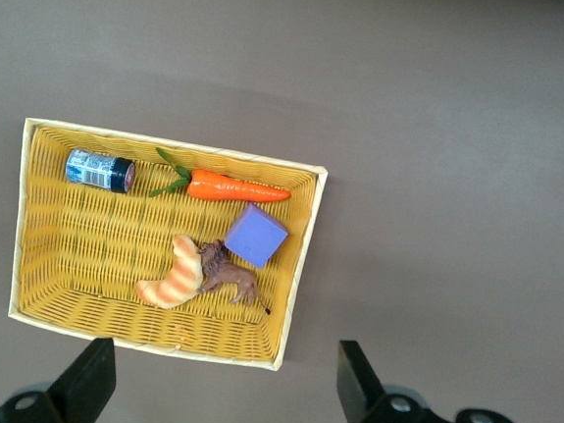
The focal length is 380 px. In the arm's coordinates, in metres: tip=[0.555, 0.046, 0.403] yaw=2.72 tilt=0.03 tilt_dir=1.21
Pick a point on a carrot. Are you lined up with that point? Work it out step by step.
Carrot: at (208, 185)
Going straight down, the gripper lands at: (244, 218)
Error right in the picture ≈ -0.049 m
Error up in the picture ≈ 0.043 m
Picture right, in the arm's axes = (cos(yaw), sin(yaw)) = (cos(2.72), sin(2.72)) = (-0.912, 0.409)
Picture up, in the arm's axes = (-sin(yaw), cos(yaw)) = (-0.409, -0.912)
Move = error right × picture right + error up × picture up = -0.049 × (-0.912, 0.409) + 0.043 × (-0.409, -0.912) = (0.027, -0.059) m
Target = tip + move = (0.555, 0.046) + (0.027, -0.059) = (0.582, -0.013) m
Distance to move = √(0.027² + (-0.059)²) = 0.065 m
Lined up (within 0.02 m)? 0.065 ≥ 0.02, so no
